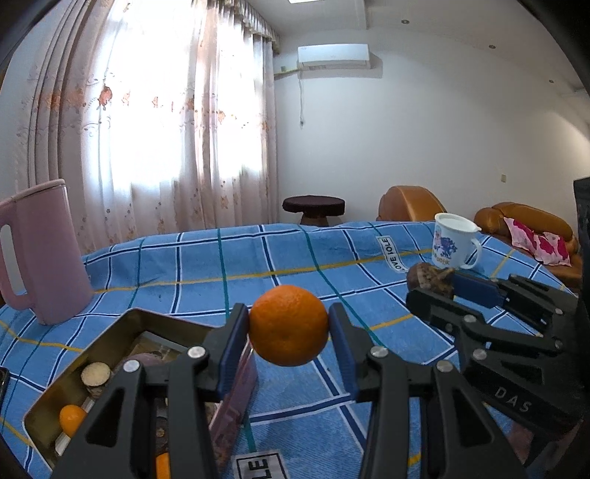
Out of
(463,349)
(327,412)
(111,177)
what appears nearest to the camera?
(463,349)

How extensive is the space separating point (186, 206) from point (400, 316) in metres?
1.33

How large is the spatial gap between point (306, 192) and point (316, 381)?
98.26 inches

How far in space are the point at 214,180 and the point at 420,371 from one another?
1632mm

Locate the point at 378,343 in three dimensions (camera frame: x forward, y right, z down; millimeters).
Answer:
(216, 92, 112)

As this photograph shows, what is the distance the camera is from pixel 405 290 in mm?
313

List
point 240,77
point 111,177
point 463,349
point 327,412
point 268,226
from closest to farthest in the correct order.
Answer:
point 463,349 → point 327,412 → point 268,226 → point 111,177 → point 240,77

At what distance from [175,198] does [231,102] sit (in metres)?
0.96

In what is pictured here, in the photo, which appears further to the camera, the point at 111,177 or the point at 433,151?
the point at 433,151

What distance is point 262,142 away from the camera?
2.13 metres

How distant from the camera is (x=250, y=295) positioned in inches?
12.17

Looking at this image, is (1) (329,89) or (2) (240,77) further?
(1) (329,89)

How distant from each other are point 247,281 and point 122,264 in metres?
0.24

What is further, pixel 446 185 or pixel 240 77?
pixel 446 185

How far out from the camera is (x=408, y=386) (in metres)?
0.06

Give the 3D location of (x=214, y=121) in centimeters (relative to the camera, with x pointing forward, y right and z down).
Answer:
(138.1, -55.9, -84.3)

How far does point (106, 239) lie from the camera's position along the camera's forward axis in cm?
74.6

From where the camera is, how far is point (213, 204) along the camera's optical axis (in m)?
1.53

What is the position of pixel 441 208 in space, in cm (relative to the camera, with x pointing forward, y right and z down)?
(119.4, 91.2, -20.7)

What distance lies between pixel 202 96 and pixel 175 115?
0.26 meters

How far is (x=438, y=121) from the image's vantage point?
1.92 meters

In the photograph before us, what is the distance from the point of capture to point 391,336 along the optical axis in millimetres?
224

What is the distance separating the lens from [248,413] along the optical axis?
139 mm
